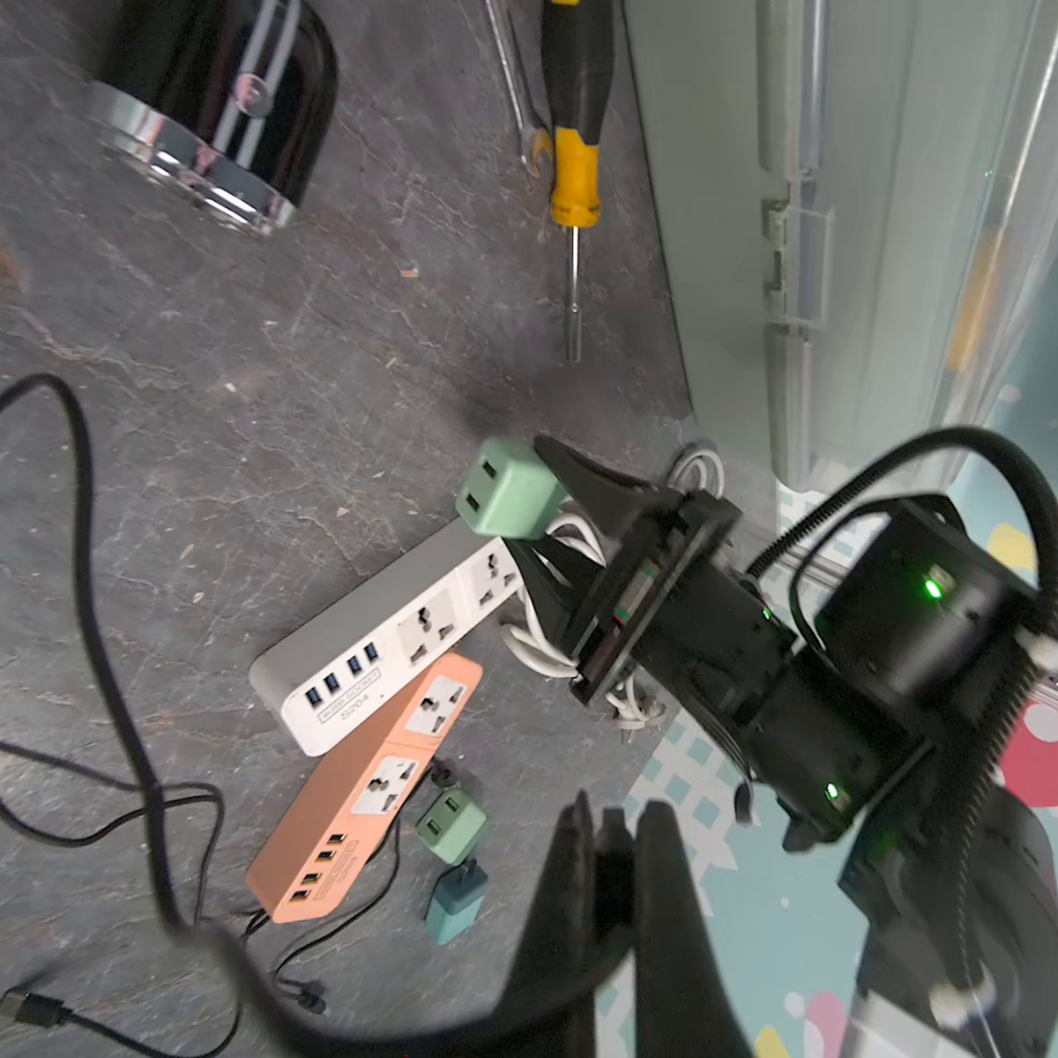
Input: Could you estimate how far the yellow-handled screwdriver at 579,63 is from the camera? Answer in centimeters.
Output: 26.9 centimeters.
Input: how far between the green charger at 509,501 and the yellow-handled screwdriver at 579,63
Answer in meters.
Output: 0.190 meters.
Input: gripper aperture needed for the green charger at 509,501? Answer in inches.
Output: 1.9 inches.
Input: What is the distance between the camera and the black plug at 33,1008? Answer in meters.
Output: 0.251 meters.
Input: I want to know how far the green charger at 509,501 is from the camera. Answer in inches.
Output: 11.3 inches.
